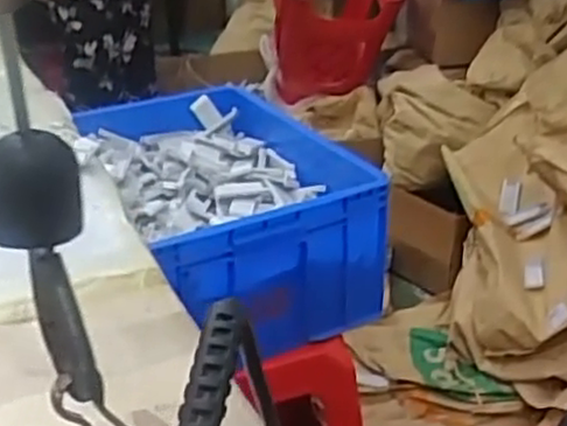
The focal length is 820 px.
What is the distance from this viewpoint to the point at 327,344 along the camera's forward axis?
1.143 m

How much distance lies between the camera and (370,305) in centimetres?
116.0

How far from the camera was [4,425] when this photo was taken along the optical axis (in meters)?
0.594

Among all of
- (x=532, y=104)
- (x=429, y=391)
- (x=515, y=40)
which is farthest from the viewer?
(x=515, y=40)

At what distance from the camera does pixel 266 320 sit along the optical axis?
1.081 m

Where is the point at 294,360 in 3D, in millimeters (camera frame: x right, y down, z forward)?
(15, 201, 1123)

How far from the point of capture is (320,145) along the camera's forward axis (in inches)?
51.26

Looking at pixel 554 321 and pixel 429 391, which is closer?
pixel 554 321

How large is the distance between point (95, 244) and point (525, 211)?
115.5 cm

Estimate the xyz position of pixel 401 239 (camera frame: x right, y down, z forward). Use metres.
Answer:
(0.293, 0.066, 2.012)

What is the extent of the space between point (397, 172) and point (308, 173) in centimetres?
81.3

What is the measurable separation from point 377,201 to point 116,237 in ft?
1.287

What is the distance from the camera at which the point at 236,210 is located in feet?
4.121

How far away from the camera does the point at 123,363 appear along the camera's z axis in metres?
0.675

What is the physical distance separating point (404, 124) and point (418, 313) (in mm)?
480

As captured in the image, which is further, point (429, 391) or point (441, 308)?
point (441, 308)

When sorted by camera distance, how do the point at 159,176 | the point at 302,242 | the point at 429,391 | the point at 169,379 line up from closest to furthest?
the point at 169,379 → the point at 302,242 → the point at 159,176 → the point at 429,391

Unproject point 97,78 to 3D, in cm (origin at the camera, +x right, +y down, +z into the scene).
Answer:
(-45.8, -33.1, 200.8)

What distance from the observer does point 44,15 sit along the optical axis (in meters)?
2.010

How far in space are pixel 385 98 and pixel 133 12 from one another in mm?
697

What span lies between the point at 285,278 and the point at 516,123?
106.2 cm

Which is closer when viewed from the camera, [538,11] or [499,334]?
[499,334]

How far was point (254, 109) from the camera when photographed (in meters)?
1.423
